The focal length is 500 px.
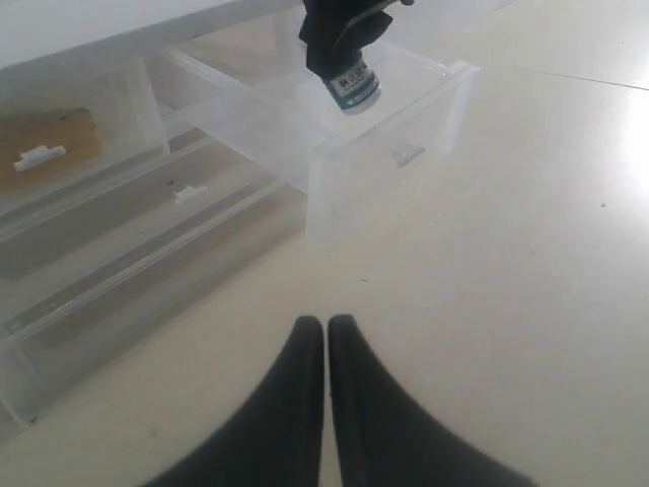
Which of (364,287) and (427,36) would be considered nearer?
(364,287)

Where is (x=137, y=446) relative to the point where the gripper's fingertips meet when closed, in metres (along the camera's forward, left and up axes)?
(0.220, 0.126, -0.120)

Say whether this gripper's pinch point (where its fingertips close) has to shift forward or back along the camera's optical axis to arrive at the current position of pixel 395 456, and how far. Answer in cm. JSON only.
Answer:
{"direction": "back", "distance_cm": 5.6}

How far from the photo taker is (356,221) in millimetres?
528

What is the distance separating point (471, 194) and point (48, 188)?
40.8 centimetres

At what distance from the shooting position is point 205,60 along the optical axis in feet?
1.223

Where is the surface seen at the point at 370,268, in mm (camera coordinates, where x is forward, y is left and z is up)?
(464, -45, -44)

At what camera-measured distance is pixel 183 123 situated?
1.254ft

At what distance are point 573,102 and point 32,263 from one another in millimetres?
695

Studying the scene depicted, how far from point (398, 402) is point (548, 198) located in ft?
1.658

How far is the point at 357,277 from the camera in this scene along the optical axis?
45.5 centimetres

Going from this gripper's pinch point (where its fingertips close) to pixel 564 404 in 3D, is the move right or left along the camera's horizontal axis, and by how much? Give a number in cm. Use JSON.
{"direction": "right", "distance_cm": 15.9}

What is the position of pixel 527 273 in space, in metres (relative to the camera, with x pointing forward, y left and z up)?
(0.439, -0.179, -0.046)

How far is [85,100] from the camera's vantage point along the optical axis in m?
0.329

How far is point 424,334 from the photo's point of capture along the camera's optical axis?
394mm

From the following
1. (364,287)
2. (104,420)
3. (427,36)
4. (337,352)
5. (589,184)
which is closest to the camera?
(337,352)

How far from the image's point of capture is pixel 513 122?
2.247ft

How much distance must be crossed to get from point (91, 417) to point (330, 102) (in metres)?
0.336

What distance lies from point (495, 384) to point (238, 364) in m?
0.189

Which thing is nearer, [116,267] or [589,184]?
[116,267]

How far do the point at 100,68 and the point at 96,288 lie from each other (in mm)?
162

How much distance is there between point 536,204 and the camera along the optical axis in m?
0.523

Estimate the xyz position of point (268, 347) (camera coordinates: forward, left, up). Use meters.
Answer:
(0.399, 0.043, -0.101)

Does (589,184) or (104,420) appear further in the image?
(589,184)

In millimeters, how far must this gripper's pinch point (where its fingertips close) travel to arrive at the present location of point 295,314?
311

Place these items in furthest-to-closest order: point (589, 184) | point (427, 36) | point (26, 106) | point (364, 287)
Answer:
1. point (427, 36)
2. point (589, 184)
3. point (364, 287)
4. point (26, 106)

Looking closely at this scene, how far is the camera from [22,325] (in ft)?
1.133
